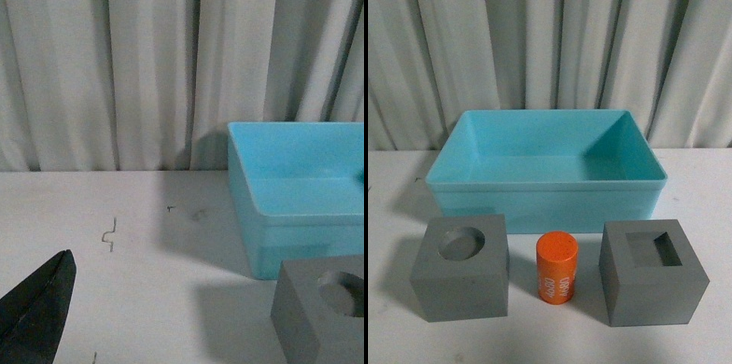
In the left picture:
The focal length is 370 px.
Is the round-recess cube at (340, 329) positioned less than 10 centimeters from the arm's fingertips?
No
